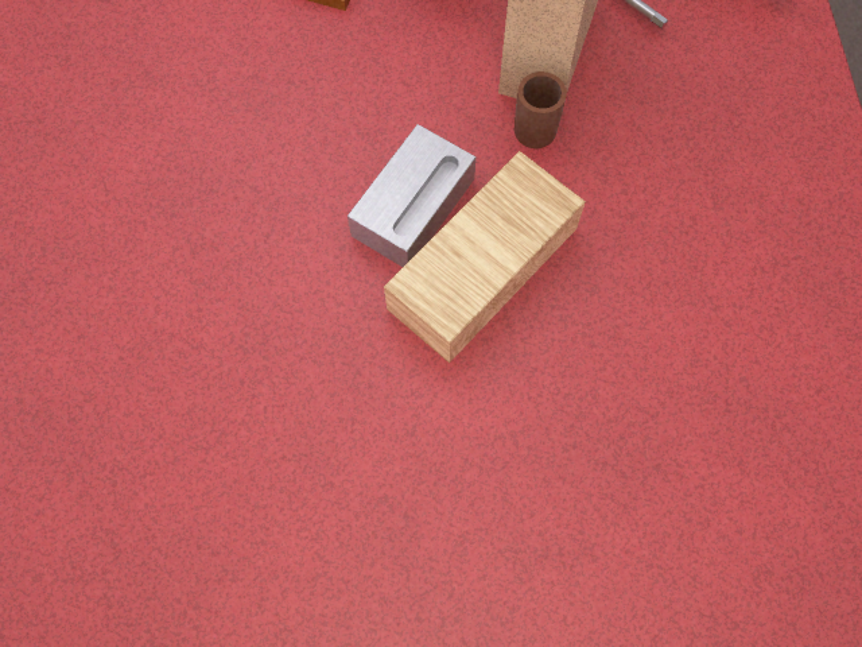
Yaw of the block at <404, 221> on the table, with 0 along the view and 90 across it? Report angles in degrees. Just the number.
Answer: 34
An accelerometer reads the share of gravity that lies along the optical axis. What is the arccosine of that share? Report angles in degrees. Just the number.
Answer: 20
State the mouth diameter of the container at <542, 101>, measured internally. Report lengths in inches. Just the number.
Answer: 1
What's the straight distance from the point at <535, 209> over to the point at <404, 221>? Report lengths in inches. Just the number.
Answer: 3
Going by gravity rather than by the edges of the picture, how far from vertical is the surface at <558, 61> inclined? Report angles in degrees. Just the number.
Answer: 0
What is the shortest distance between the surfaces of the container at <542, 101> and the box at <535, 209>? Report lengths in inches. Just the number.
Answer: 1
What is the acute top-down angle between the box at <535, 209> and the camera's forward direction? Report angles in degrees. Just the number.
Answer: 43
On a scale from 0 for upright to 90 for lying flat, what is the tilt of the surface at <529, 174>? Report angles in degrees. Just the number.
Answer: 90
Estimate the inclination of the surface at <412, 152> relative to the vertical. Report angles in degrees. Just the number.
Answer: 90
